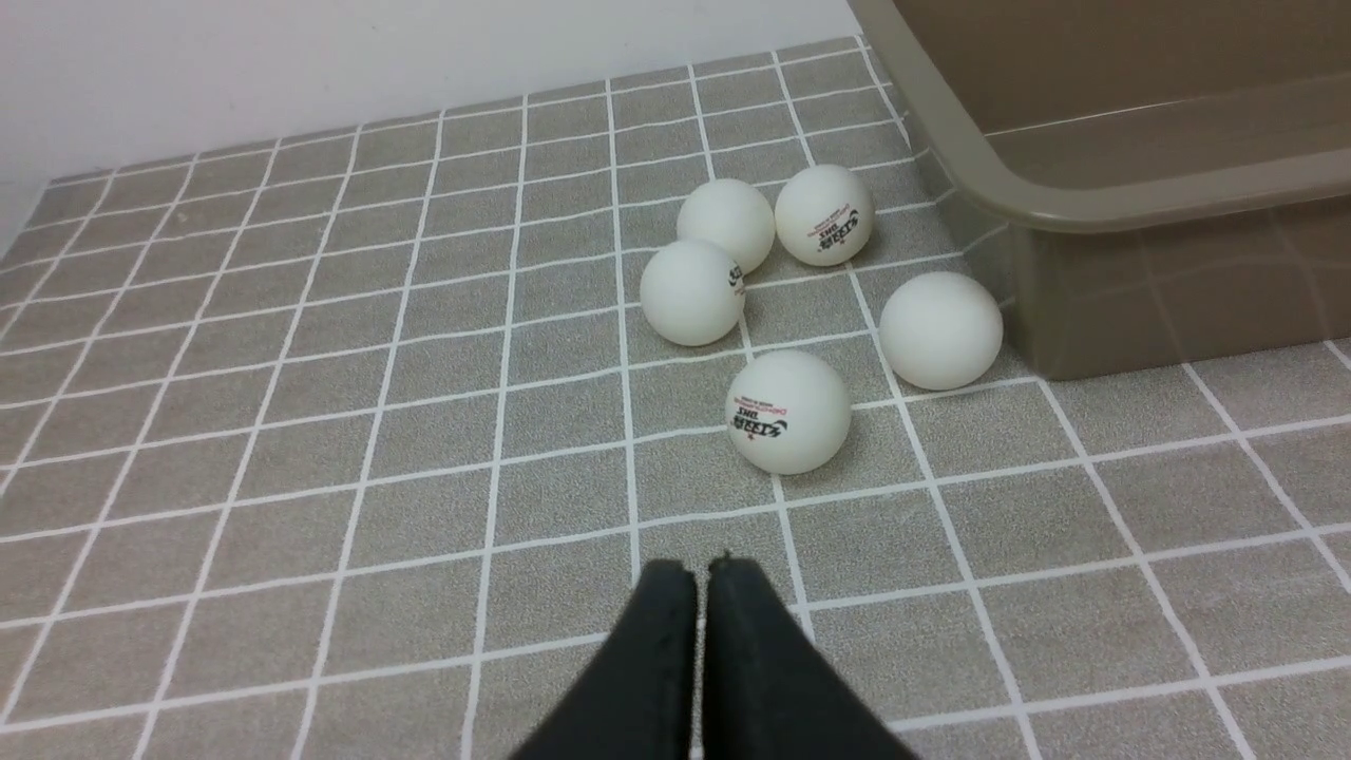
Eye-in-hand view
One of the table tennis balls is roughly 41mm across.
From the lens, the table tennis balls are about 296mm away.
